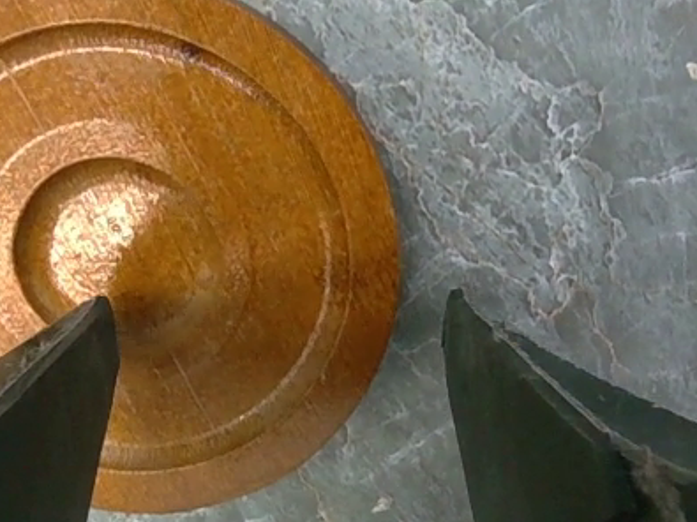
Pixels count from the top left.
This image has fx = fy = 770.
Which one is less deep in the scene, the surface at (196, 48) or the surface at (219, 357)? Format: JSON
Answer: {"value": "surface at (196, 48)"}
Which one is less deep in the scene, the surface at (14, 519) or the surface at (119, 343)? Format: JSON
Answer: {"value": "surface at (14, 519)"}
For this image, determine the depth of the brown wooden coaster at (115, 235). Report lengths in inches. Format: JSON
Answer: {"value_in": 5.8}
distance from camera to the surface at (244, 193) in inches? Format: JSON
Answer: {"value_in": 5.6}
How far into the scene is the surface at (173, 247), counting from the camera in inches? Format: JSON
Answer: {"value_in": 5.8}
